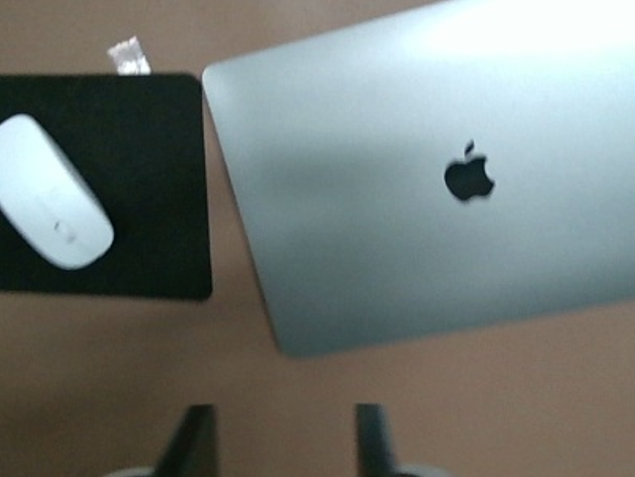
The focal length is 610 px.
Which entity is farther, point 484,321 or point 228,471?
point 228,471

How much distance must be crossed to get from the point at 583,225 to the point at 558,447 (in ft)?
0.544

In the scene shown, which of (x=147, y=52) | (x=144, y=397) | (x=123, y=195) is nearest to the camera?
(x=147, y=52)

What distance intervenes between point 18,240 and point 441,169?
0.309 m

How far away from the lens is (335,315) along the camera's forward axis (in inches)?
16.85

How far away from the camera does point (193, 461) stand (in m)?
0.138

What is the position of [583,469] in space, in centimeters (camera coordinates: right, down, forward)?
(19.0, 16.5, 44.2)

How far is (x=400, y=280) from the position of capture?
0.414 meters

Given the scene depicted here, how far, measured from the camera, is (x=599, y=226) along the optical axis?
386 mm

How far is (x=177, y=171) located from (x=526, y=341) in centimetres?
26.6

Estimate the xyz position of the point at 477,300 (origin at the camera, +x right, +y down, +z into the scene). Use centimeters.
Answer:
(10.7, 4.1, 41.0)

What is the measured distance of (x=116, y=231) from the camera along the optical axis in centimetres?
43.8

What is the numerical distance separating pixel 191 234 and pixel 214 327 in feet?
0.234

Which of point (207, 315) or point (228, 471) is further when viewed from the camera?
point (228, 471)

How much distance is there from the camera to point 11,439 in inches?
19.84

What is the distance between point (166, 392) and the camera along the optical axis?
471mm

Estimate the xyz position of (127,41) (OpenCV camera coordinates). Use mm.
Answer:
(-126, -130, 400)

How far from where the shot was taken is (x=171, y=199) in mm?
426

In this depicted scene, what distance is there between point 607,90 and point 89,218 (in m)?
0.345

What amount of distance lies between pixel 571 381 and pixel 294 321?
19.5cm

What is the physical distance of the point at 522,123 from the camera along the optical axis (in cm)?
37.5

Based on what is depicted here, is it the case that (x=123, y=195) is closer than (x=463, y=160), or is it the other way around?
(x=463, y=160)

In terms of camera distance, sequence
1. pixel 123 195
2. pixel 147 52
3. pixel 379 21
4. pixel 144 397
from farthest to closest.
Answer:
pixel 144 397 > pixel 123 195 > pixel 147 52 > pixel 379 21
